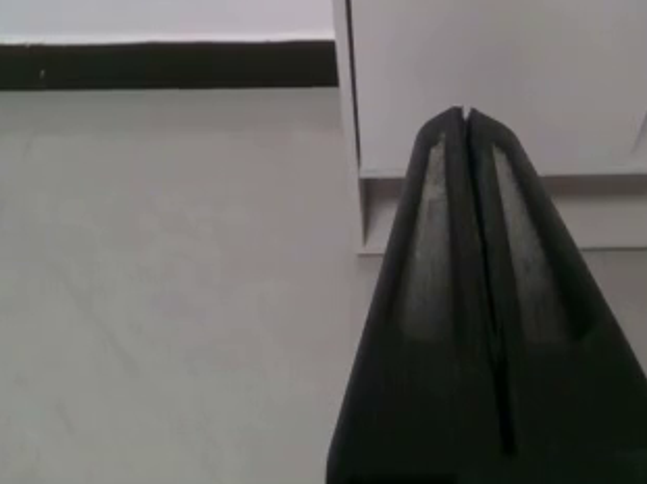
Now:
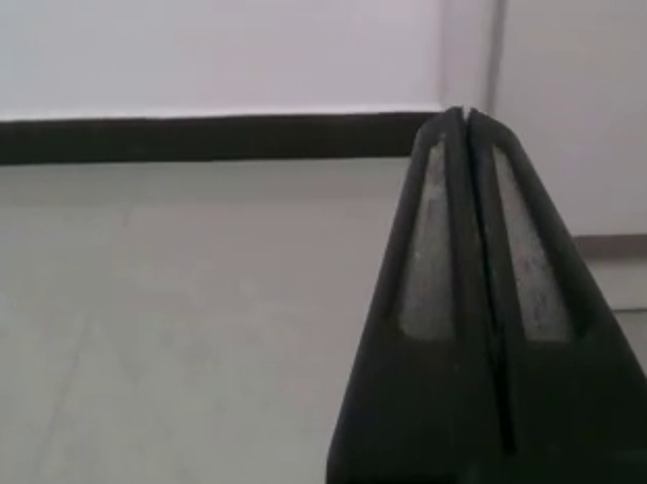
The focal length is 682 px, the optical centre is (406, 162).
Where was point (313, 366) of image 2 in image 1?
[202, 302]
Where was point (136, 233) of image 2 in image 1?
[33, 165]
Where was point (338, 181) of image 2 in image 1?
[246, 112]
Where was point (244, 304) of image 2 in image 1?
[138, 238]
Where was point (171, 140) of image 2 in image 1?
[71, 67]
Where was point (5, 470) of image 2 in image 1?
out of view
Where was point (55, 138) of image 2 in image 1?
out of view
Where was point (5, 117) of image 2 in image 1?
out of view
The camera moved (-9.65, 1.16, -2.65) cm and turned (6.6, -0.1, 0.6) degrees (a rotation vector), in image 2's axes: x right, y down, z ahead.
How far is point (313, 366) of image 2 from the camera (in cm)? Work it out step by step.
Same point in image 1: (202, 302)
Lens distortion: small
Corrected for the turn = (202, 302) rotated by (-6.6, 0.1, -0.6) degrees = (199, 388)
Shift in x = 199 − 313 = -114 px
Pixels from centre = 199 − 406 = -207 px
Depth = (focal length × move right − pixels from centre × move ahead) ÷ shift = (682 × (-9.65) − (-207) × (-2.65)) ÷ (-114) = (-6581.3 − 548.55) ÷ (-114) = -7129.85 ÷ (-114) = 62.5 cm
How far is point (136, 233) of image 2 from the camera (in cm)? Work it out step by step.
Same point in image 1: (33, 165)
Lens distortion: small
Corrected for the turn = (33, 165) rotated by (-6.6, 0.1, -0.6) degrees = (32, 248)
Shift in x = 32 − 136 = -104 px
Pixels from centre = 32 − 406 = -374 px
Depth = (focal length × move right − pixels from centre × move ahead) ÷ shift = (682 × (-9.65) − (-374) × (-2.65)) ÷ (-104) = (-6581.3 − 991.1) ÷ (-104) = -7572.4 ÷ (-104) = 72.8 cm
